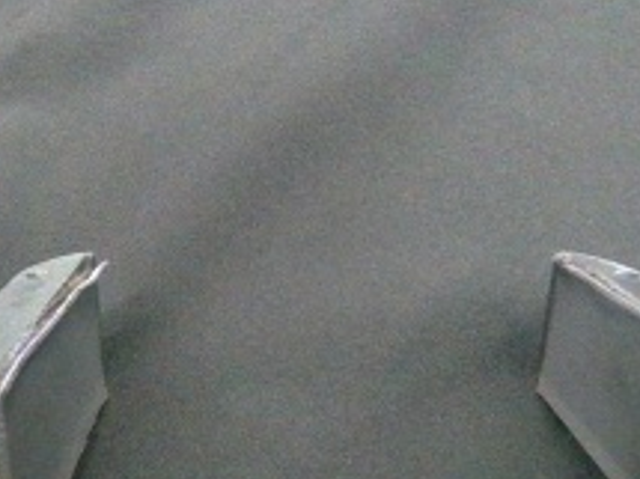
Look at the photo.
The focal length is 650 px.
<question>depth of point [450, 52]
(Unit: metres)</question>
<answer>Measured from the camera, point [450, 52] is 0.153 metres away.</answer>
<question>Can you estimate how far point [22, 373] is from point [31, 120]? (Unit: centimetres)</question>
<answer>The estimated distance from point [22, 373] to point [31, 120] is 7.2 centimetres.</answer>
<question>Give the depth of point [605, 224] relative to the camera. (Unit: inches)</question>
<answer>Point [605, 224] lies at roughly 4.8 inches from the camera.</answer>
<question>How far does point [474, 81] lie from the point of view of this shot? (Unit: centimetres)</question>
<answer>Point [474, 81] sits 14.8 centimetres from the camera.</answer>
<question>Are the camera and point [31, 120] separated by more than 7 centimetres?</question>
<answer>Yes</answer>
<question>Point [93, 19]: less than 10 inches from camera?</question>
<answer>Yes</answer>
